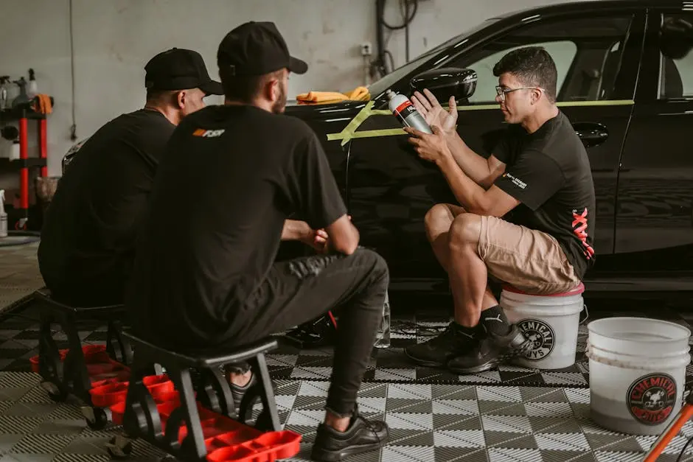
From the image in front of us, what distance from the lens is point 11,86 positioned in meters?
6.91

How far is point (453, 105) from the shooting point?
3.19 meters

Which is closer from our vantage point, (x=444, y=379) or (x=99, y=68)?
(x=444, y=379)

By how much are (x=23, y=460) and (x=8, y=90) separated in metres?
5.46

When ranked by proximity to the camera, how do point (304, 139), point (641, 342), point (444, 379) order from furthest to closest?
1. point (444, 379)
2. point (641, 342)
3. point (304, 139)

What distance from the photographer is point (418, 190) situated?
3.32 m

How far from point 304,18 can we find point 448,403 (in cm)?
449

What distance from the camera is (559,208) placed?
2982mm

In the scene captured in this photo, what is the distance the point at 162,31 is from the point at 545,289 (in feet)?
15.5

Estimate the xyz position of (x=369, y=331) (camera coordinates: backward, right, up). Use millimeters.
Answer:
(-2191, 65, -280)

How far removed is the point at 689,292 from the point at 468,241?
125cm

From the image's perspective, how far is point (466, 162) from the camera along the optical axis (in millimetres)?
3193

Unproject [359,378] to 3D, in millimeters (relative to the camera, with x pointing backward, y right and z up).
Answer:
(-2199, 36, -414)

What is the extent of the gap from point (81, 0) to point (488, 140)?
15.6 ft

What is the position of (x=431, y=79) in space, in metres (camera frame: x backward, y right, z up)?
(-3.06, 0.33, 0.59)

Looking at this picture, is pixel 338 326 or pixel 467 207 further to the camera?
pixel 467 207

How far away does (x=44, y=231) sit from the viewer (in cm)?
261

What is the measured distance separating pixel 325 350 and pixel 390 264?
0.47 metres

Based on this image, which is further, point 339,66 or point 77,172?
point 339,66

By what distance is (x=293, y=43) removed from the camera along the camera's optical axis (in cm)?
645

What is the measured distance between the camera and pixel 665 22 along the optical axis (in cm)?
341

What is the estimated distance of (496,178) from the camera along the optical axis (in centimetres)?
312

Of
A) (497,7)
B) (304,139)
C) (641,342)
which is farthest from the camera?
(497,7)
